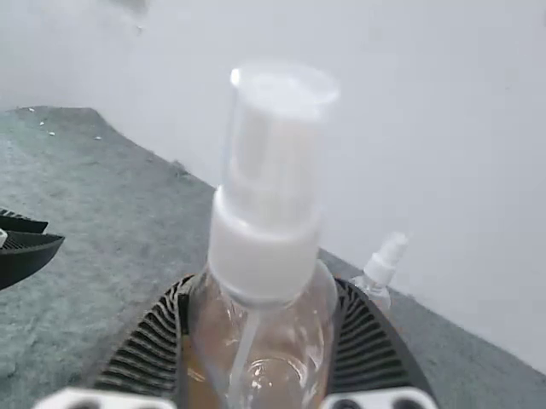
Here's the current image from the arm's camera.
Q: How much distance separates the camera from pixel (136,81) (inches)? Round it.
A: Approx. 25 in
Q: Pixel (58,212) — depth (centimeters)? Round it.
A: Approx. 44 cm
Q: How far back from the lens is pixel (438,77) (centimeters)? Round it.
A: Approx. 42 cm
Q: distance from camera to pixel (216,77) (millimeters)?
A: Approx. 560 mm
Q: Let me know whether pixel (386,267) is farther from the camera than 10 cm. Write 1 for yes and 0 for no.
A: 1
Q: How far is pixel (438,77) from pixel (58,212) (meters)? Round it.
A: Approx. 0.45 m
